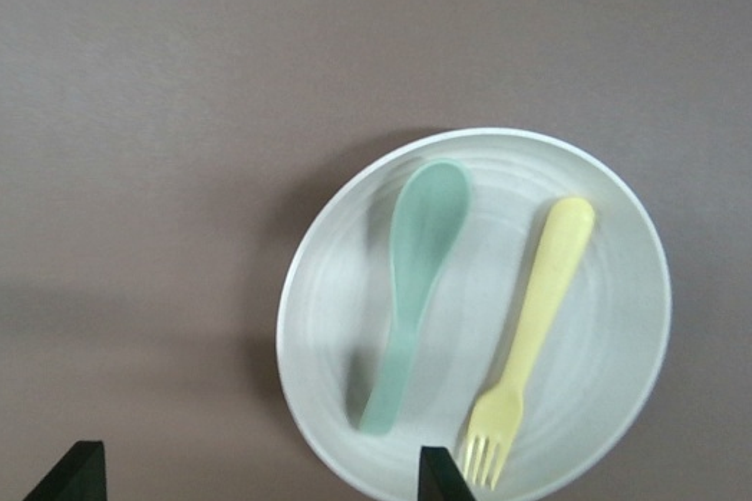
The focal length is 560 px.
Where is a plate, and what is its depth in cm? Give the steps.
Location: (597, 369)
Edges: (279, 319), (669, 319)
Size in the image = 669 - 279 = 390 px
Real size: about 19.9 cm
Distance = focal length * real size / size in the image = 560 * 19.9 / 390 = 28.6 cm
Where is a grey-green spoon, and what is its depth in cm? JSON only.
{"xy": [431, 205], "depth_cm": 26.7}
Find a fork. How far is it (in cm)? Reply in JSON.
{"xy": [495, 419], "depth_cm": 30.3}
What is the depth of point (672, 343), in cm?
31.3
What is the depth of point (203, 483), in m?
0.307
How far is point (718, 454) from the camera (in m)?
0.329
